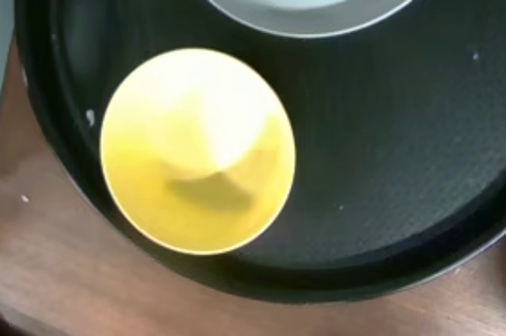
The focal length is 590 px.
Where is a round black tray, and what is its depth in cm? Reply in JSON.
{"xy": [441, 102], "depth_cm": 34.7}
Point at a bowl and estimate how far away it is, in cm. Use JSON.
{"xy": [197, 143], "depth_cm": 38.7}
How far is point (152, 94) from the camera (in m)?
0.36
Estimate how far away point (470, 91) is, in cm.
34.2
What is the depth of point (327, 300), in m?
0.36
